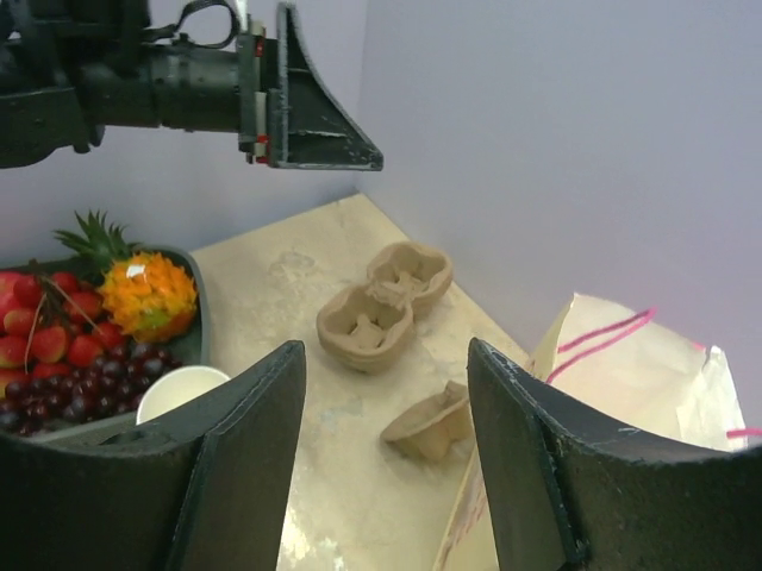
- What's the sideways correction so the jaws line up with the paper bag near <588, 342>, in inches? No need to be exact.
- Probably 5 in to the right.
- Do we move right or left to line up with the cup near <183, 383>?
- For the cup near <183, 383>, it's left.
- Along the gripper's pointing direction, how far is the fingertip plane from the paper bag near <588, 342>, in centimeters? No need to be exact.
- Around 10 cm to go.
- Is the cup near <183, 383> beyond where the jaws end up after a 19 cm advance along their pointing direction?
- No
